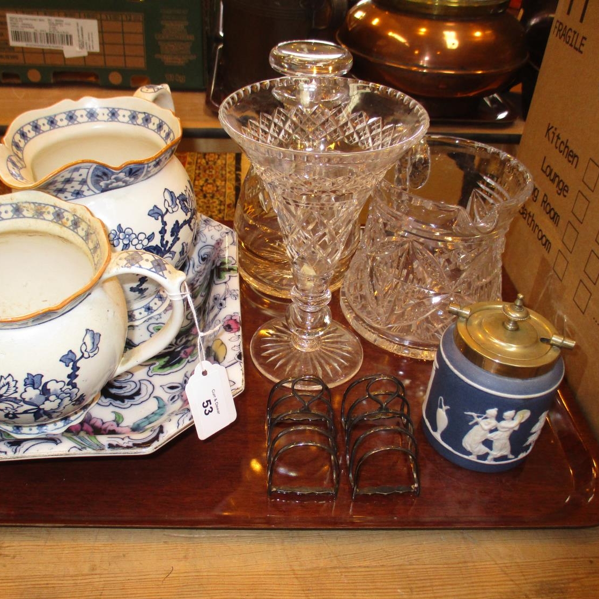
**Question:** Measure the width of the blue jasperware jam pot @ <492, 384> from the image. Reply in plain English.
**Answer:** It's about 85 millimetres across.

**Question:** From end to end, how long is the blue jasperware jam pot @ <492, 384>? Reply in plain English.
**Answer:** It comes to about 124 millimetres.

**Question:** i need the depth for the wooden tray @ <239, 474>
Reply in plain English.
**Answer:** It's about 606 millimetres away.

